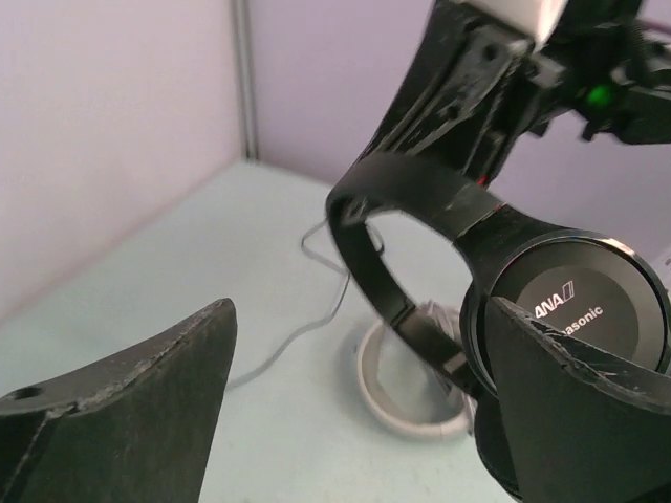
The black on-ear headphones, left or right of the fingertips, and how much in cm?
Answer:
right by 7.0
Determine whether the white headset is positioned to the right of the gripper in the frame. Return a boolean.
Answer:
True
